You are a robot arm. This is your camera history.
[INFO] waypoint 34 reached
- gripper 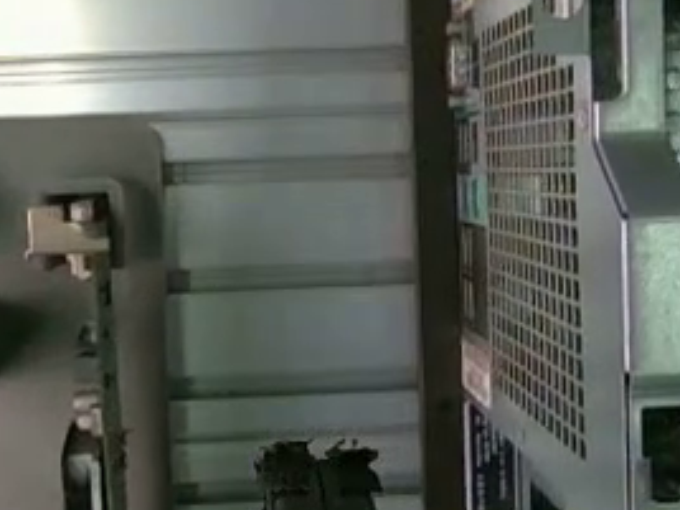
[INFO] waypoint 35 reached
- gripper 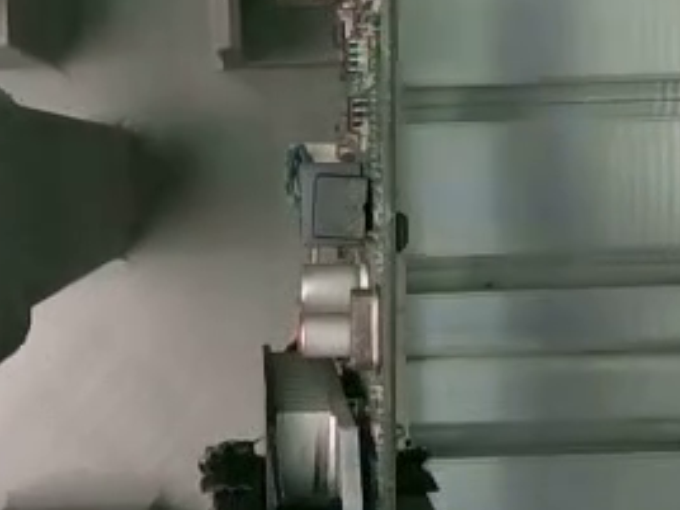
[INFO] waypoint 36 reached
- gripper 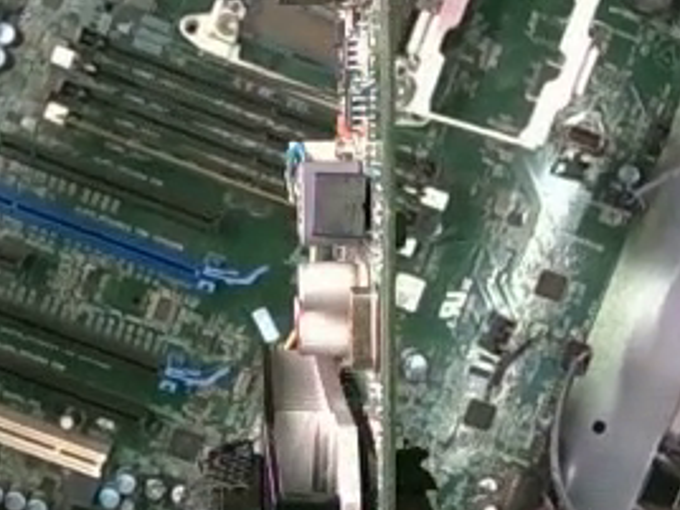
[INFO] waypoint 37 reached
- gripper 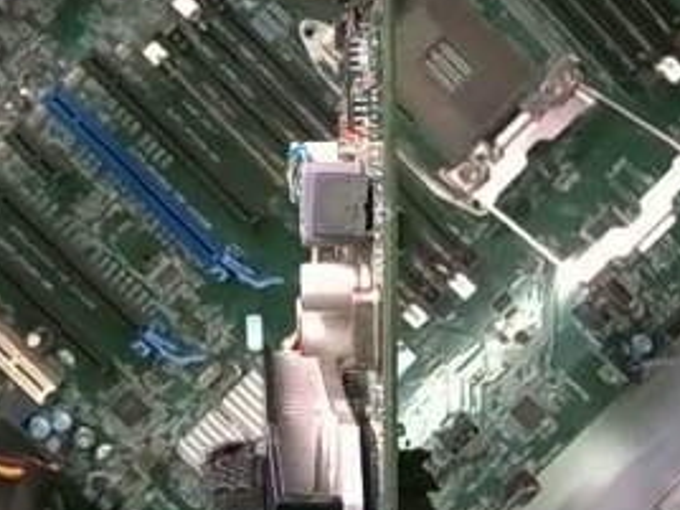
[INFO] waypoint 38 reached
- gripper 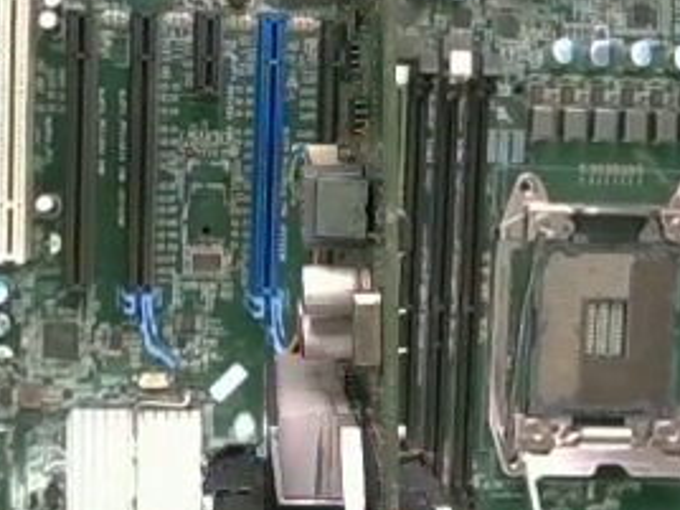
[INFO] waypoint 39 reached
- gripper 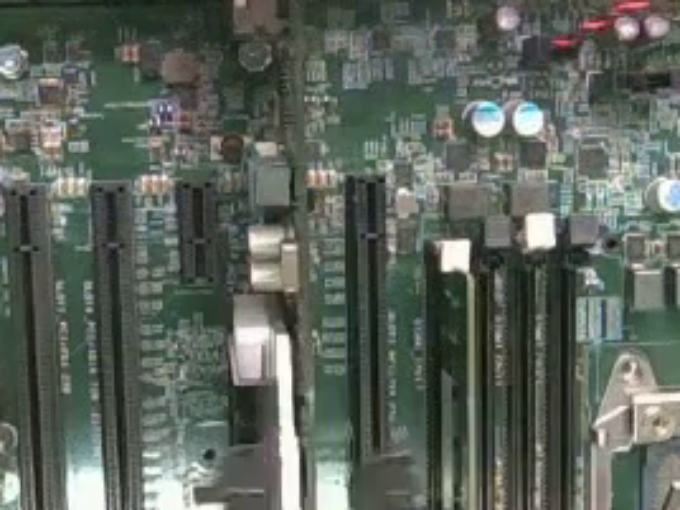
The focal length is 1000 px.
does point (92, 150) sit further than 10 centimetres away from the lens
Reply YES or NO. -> YES
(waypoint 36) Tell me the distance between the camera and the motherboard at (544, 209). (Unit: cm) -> 40.3
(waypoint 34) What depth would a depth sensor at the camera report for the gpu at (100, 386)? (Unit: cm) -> 28.5
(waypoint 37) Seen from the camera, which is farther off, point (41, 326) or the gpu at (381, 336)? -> point (41, 326)
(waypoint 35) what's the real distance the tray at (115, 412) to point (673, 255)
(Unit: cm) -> 13.5
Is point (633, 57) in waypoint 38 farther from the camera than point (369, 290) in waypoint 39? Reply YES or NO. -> YES
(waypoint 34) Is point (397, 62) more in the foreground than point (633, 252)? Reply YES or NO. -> NO
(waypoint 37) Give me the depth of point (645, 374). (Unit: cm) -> 41.6
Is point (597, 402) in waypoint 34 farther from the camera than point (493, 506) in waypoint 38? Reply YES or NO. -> NO
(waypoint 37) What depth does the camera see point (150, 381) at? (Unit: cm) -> 39.1
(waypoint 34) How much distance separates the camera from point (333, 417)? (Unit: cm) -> 37.6
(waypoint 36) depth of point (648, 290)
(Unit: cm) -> 42.4
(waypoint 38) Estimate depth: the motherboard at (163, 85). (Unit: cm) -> 32.1
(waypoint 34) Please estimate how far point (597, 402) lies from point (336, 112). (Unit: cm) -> 17.2
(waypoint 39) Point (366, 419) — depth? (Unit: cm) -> 25.2
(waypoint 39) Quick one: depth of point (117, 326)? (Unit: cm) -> 24.3
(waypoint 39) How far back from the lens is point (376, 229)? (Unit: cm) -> 24.1
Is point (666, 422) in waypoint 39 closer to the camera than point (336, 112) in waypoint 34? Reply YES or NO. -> YES
